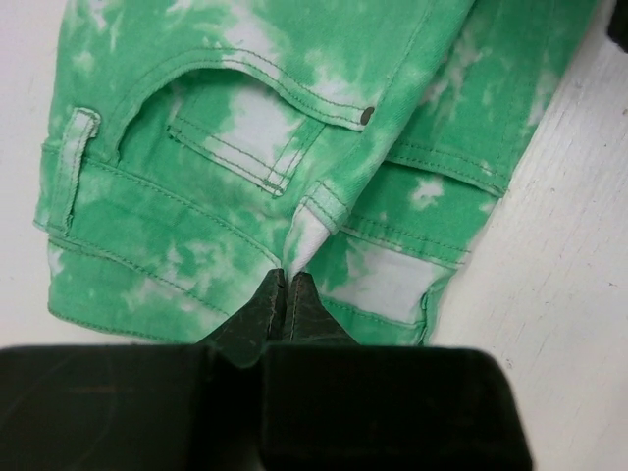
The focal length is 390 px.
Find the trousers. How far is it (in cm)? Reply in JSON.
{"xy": [196, 186], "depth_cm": 18.7}
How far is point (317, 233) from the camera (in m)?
0.144
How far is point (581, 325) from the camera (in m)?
0.197
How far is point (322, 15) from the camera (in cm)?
16.5
